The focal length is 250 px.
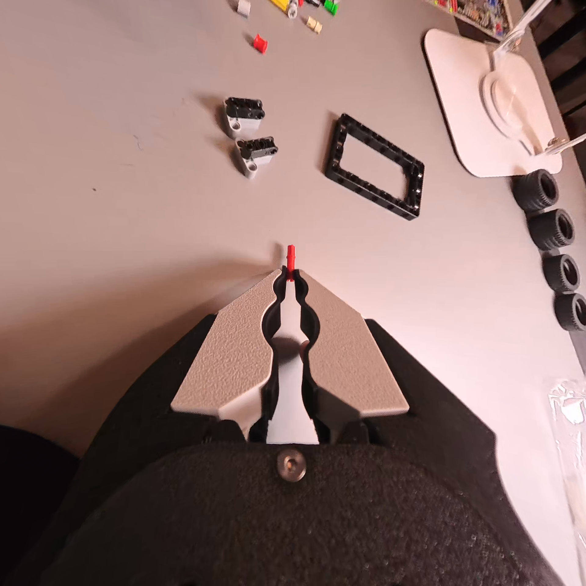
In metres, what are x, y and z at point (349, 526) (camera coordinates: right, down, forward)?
(0.010, 0.040, 0.042)

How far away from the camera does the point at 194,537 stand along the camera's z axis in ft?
0.134

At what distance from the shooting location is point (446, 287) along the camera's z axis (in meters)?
0.216

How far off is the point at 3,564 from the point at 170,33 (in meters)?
0.265

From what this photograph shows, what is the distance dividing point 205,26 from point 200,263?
16.3 cm

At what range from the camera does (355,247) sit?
0.185m

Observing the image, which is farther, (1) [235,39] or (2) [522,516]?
(2) [522,516]

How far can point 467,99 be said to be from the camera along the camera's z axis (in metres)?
0.269

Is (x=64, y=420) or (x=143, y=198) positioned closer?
(x=64, y=420)

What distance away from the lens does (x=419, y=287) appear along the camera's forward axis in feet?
0.669

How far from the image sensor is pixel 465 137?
0.258 metres

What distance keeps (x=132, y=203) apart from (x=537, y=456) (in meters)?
0.384

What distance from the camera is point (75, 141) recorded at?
0.126 metres

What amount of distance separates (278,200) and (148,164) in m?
0.078

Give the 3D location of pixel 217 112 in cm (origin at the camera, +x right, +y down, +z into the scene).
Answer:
(-4.9, -11.6, 15.9)

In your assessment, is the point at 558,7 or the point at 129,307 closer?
the point at 129,307

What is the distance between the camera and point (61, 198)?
4.74 inches

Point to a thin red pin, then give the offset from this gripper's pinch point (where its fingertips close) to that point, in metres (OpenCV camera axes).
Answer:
(290,260), offset (-0.002, -0.005, -0.002)
